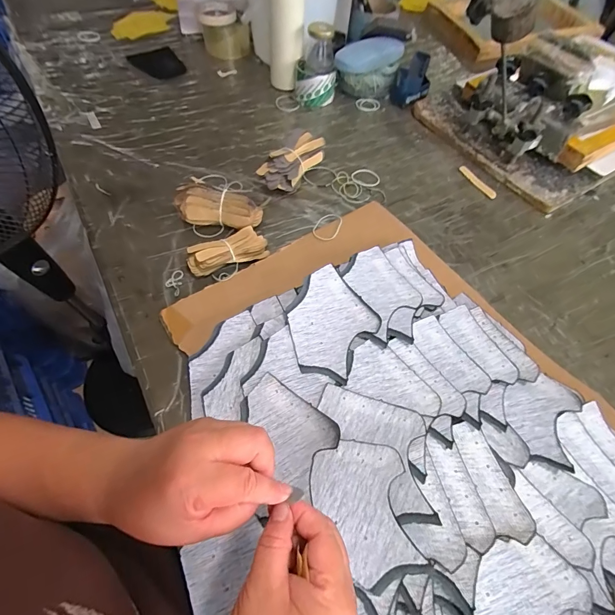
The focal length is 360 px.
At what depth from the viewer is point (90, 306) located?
0.851 meters

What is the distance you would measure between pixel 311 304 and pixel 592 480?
0.329 meters

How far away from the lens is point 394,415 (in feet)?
1.152

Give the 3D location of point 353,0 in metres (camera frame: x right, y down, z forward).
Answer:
(0.094, -0.629, 0.729)

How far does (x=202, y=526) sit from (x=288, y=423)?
13.7 centimetres

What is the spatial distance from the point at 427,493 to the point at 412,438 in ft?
0.153

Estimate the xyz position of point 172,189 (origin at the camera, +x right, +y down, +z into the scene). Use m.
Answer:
(-0.215, -0.188, 0.566)

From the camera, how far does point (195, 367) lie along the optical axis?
0.394 m

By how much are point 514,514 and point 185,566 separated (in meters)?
0.289

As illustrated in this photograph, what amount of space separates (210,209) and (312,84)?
379 millimetres

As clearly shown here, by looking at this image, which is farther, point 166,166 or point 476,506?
point 166,166

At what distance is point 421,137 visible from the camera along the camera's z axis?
2.240ft

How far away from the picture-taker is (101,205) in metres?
0.535

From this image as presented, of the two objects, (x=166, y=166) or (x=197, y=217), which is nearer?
(x=197, y=217)

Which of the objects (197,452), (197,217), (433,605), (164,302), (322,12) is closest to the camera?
(197,452)

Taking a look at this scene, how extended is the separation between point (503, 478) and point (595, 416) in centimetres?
13.9

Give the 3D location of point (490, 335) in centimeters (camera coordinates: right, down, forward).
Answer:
(21.6, 3.3, 42.0)

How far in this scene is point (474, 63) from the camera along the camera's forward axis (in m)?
0.842

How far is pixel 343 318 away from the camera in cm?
42.0

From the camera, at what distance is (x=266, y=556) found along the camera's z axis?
22.4 centimetres

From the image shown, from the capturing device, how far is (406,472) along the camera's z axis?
0.316m

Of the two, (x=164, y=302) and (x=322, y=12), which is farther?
(x=322, y=12)

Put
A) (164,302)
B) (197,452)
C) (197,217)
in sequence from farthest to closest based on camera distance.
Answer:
(197,217) → (164,302) → (197,452)
